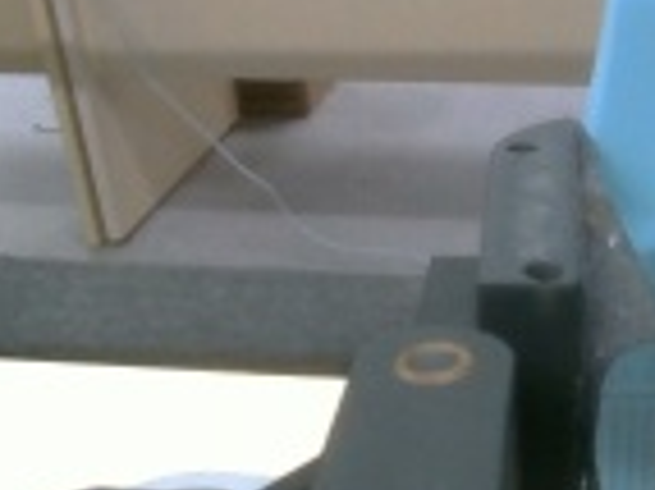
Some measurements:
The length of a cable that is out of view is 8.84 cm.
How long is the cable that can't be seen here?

8.84 cm

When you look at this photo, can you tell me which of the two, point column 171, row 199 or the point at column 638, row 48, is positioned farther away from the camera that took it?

point column 171, row 199

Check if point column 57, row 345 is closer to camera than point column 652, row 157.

no

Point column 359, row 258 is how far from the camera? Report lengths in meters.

approximately 1.76 m

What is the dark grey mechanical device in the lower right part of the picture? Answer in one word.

Gripper

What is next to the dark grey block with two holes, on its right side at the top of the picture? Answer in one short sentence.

A bright light blue object is next to it.

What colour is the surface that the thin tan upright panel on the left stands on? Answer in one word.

Grey

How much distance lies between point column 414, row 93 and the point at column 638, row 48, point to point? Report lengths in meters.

approximately 2.30 m

